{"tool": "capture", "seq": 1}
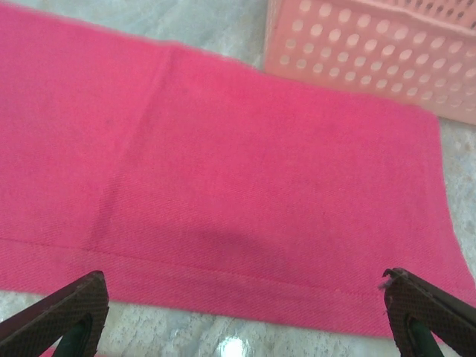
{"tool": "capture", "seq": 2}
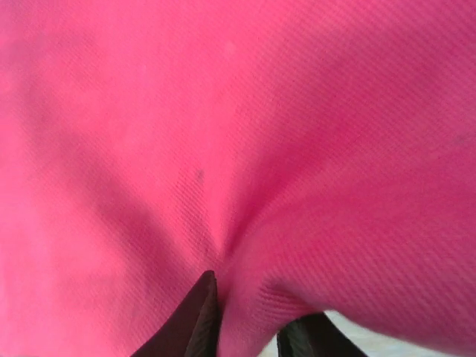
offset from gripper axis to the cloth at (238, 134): 0.3 cm to the left / 4.4 cm up
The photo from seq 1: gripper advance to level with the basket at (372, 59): 18.3 cm
